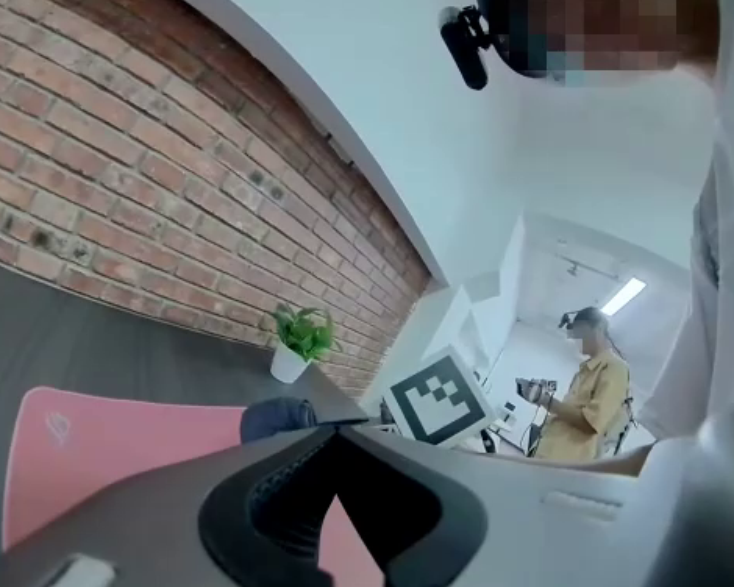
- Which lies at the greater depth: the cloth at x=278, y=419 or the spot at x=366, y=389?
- The farther one is the spot at x=366, y=389.
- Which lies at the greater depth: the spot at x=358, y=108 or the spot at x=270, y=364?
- The farther one is the spot at x=270, y=364.
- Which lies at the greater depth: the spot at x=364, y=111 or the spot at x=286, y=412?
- The farther one is the spot at x=364, y=111.
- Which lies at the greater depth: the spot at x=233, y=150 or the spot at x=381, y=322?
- The farther one is the spot at x=381, y=322.
